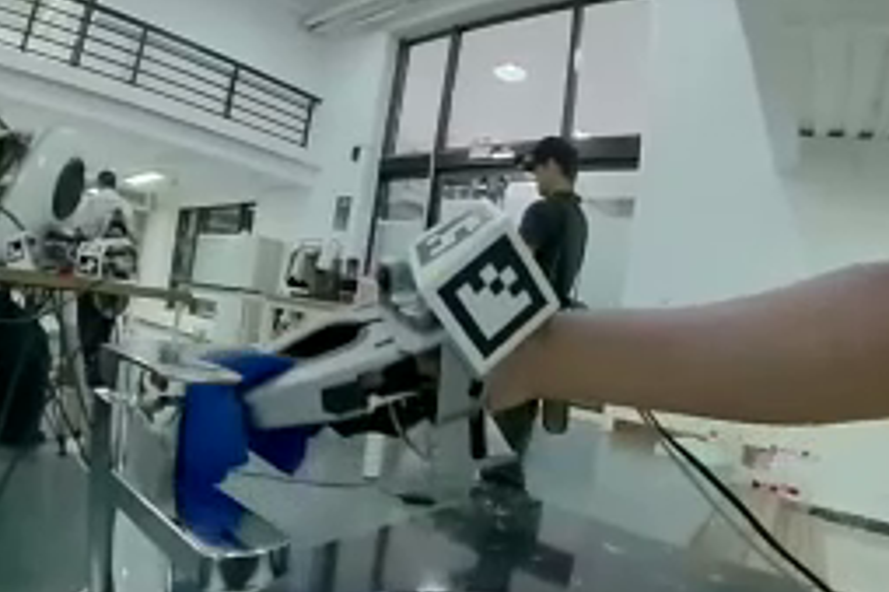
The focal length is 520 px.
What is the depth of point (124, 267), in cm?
137.3
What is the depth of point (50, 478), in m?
1.739
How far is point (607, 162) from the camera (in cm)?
479.8
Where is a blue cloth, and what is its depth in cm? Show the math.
Position in the image: (218, 443)
Endpoints: (178, 439), (307, 450)
Size in pixels = √((307 - 178)² + (450 - 439)²) = 129 px
Actual size ≈ 8.0 cm
Depth = focal length × actual size / size in pixels = 520 × 8.0 / 129 = 32.2 cm
